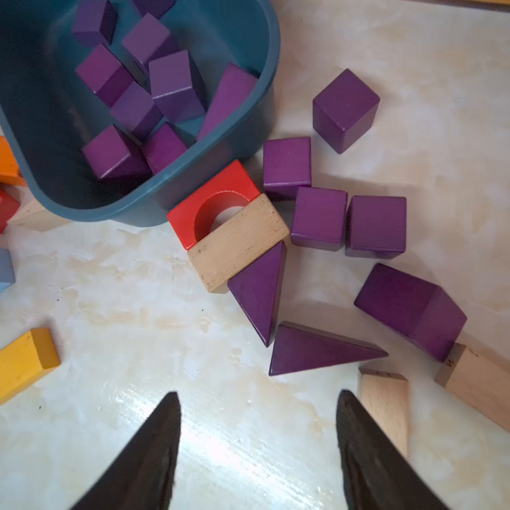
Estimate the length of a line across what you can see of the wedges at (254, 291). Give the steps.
Physical span ≈ 3.0 cm
Opposite edges: (228, 287), (280, 295)
Span in pixels = √((280 - 228)² + (295 - 287)²) = 53 px
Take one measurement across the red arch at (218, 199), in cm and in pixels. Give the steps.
Physical span ≈ 5.6 cm
Opposite edges: (176, 232), (248, 176)
Span in pixels = √((248 - 176)² + (232 - 176)²) = 91 px
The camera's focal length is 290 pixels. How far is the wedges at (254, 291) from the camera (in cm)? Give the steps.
Distance = focal length · physical span / span in pixels = 290 · 3.0 / 53 = 16.4 cm
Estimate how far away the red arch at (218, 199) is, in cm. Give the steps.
Distance = focal length · physical span / span in pixels = 290 · 5.6 / 91 = 17.8 cm
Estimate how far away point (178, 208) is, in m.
0.183
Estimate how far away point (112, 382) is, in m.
0.200
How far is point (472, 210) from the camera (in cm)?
17.8
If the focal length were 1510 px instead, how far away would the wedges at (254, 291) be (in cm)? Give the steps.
Distance = focal length · physical span / span in pixels = 1510 · 3.0 / 53 = 85.5 cm
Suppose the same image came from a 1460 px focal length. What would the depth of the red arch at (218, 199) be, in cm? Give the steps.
Distance = focal length · physical span / span in pixels = 1460 · 5.6 / 91 = 89.8 cm
